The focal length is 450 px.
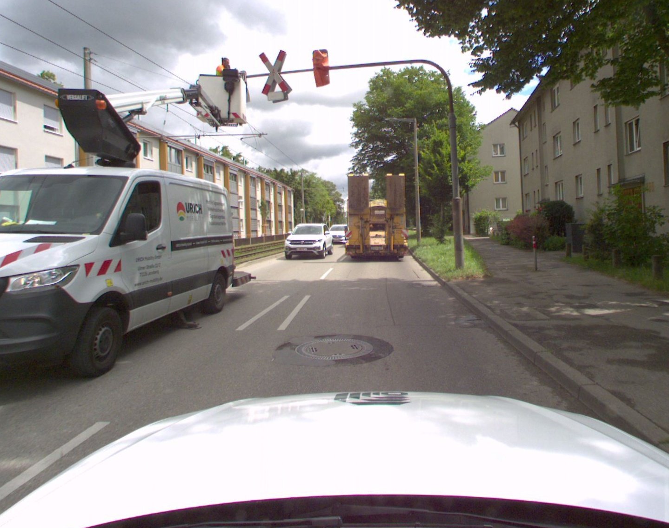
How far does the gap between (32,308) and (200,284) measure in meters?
3.02

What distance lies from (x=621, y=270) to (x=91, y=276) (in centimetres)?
1014

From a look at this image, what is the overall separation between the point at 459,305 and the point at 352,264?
352 inches

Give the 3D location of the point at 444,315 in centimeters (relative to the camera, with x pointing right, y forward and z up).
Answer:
(181, 740, -82)

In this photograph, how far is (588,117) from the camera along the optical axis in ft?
60.4

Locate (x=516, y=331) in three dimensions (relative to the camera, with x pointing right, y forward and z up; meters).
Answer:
(2.35, 5.78, -0.85)

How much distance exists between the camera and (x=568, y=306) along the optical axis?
709 cm

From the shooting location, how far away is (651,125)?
13.1 m

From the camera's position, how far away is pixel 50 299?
431 centimetres

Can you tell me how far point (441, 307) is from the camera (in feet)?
26.6

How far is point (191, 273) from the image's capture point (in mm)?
6934

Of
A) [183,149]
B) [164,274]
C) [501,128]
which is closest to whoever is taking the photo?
[164,274]

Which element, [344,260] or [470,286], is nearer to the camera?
[470,286]

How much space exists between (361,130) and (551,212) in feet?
73.1

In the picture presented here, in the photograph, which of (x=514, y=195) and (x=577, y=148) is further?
(x=514, y=195)

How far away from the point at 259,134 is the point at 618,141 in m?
15.0

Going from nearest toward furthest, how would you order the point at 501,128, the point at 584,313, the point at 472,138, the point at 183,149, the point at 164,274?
1. the point at 164,274
2. the point at 584,313
3. the point at 472,138
4. the point at 183,149
5. the point at 501,128

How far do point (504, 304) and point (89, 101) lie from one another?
264 inches

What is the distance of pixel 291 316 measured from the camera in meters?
7.53

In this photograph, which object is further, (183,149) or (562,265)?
(183,149)

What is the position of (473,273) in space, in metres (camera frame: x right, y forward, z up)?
(3.45, 11.09, -0.23)

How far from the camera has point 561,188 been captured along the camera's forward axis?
23.7 metres

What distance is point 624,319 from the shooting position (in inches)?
235
